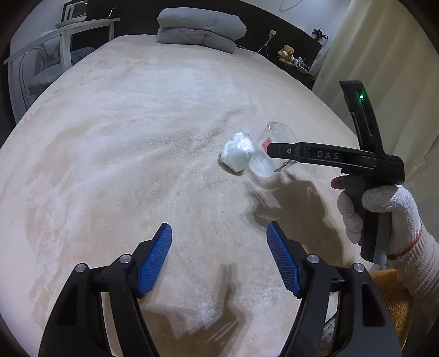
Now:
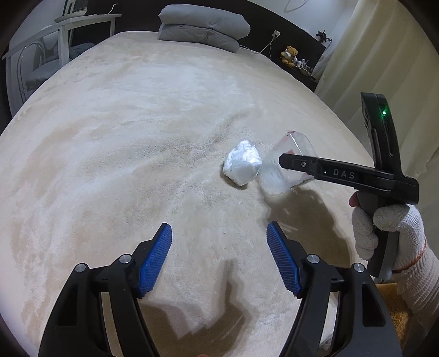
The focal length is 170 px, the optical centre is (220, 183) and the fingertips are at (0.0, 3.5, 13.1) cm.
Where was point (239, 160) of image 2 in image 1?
[234, 149]
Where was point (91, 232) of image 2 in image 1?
[105, 210]
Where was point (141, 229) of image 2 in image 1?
[149, 208]
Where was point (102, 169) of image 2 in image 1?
[114, 158]
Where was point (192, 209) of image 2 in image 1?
[193, 191]
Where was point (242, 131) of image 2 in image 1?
[238, 126]
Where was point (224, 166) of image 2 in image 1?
[221, 155]
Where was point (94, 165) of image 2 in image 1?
[107, 155]
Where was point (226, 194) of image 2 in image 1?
[223, 179]
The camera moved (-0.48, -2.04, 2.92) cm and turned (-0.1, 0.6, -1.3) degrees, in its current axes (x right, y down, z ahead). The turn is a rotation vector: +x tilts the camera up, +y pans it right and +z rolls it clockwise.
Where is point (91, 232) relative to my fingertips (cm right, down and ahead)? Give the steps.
Same point in image 1: (105, 210)
Lens distortion: too large to triangulate
Estimated depth ≈ 12.1 cm
Right of the camera ≈ -12.2 cm
Down from the camera ≈ 4.7 cm
From the fingertips = (right, down, depth) - fingertips = (-12.2, 4.7, 12.1) - (0.0, 3.5, 13.1) = (-12.2, 1.2, -1.0) cm
Between the fingers? no
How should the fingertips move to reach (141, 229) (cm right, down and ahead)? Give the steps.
Same point in image 1: (149, 208)
Lens distortion: too large to triangulate
Estimated depth ≈ 14.9 cm
Right of the camera ≈ -7.7 cm
Down from the camera ≈ 4.5 cm
From the fingertips = (right, down, depth) - fingertips = (-7.7, 4.5, 14.9) - (0.0, 3.5, 13.1) = (-7.7, 1.0, 1.8) cm
Between the fingers? no
